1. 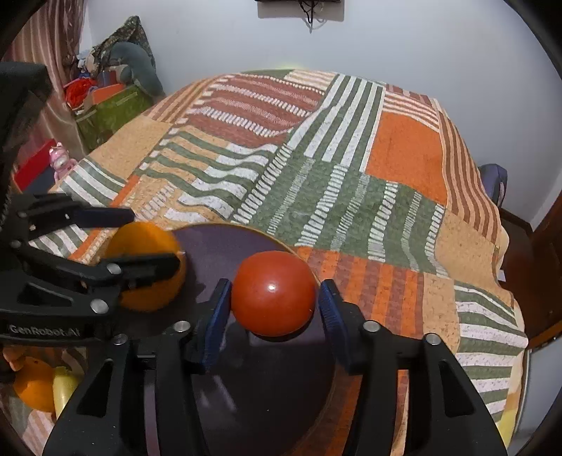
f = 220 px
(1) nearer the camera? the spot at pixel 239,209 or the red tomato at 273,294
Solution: The red tomato at 273,294
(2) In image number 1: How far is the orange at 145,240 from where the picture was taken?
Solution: 127 millimeters
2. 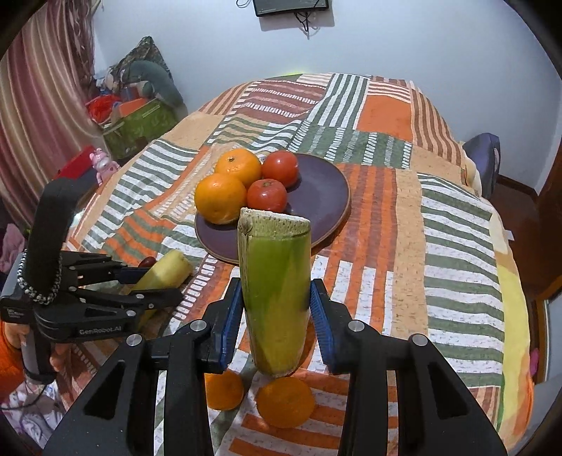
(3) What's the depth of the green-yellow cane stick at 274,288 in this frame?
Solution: 95 millimeters
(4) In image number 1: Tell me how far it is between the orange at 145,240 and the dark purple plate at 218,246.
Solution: 55 millimeters
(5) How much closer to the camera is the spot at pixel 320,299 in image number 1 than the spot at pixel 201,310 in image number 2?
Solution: 75 millimeters
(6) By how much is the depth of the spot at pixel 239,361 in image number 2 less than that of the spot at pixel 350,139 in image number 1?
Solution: 114 millimeters
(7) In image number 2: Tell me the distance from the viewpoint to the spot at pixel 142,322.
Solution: 168 millimeters
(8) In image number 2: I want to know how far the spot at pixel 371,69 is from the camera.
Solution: 854 millimeters
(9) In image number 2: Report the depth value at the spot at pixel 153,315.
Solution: 180 millimeters
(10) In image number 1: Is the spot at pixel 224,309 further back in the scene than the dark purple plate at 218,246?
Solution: No
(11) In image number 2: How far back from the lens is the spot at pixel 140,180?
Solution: 357 millimeters
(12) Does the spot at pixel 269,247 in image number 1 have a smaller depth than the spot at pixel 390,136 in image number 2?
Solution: Yes
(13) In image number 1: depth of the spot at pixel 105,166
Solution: 254 millimeters
